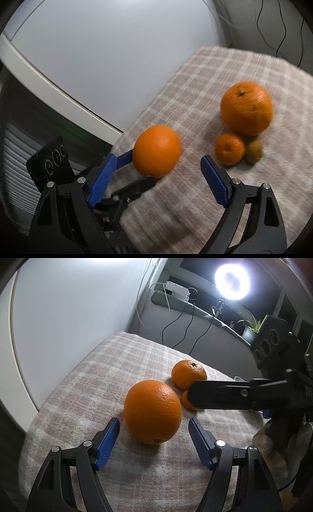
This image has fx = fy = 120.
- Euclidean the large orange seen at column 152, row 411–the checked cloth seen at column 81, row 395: 105 mm
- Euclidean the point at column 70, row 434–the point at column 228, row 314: 1618 mm
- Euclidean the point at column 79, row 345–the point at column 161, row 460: 228 mm
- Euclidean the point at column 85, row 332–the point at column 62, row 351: 69 mm
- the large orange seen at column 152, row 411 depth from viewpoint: 101 mm
